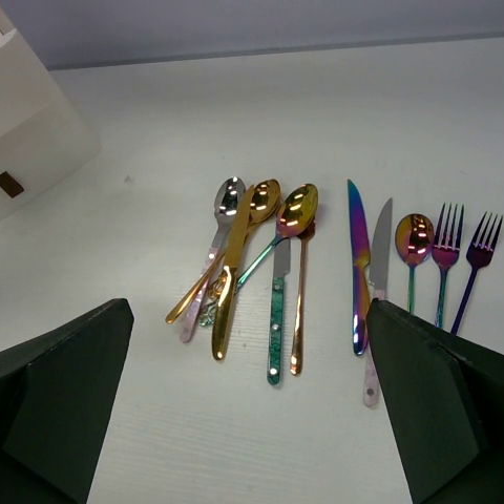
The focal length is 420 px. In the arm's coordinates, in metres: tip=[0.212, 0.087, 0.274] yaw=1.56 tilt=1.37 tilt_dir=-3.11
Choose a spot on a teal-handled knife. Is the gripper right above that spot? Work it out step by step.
Teal-handled knife: at (284, 252)
Where the gripper would land: (312, 415)
Error right in the picture ≈ -0.020 m
Error up in the picture ≈ 0.176 m
Picture right, in the arm's axes = (cos(yaw), sin(yaw)) = (cos(1.56), sin(1.56)) = (0.011, 1.000)
Picture up, in the arm's axes = (-sin(yaw), cos(yaw)) = (-1.000, 0.011)
Move = error right × picture right + error up × picture up = -0.020 × (0.011, 1.000) + 0.176 × (-1.000, 0.011) = (-0.176, -0.018) m
New position = tip + move = (0.212, 0.087) + (-0.176, -0.018) = (0.036, 0.069) m
Length of the move = √((-0.176)² + (-0.018)²) = 0.177 m
Lined up (within 0.02 m)? 0.177 ≥ 0.02, so no
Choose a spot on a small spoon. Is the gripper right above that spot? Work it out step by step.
Small spoon: at (414, 235)
Where the gripper would land: (312, 415)
Error right in the picture ≈ 0.119 m
Error up in the picture ≈ 0.169 m
Picture right, in the arm's axes = (cos(yaw), sin(yaw)) = (cos(1.56), sin(1.56)) = (0.011, 1.000)
Picture up, in the arm's axes = (-sin(yaw), cos(yaw)) = (-1.000, 0.011)
Move = error right × picture right + error up × picture up = 0.119 × (0.011, 1.000) + 0.169 × (-1.000, 0.011) = (-0.168, 0.121) m
New position = tip + move = (0.212, 0.087) + (-0.168, 0.121) = (0.044, 0.208) m
Length of the move = √((-0.168)² + 0.121²) = 0.207 m
Lined up (within 0.02 m)? 0.207 ≥ 0.02, so no
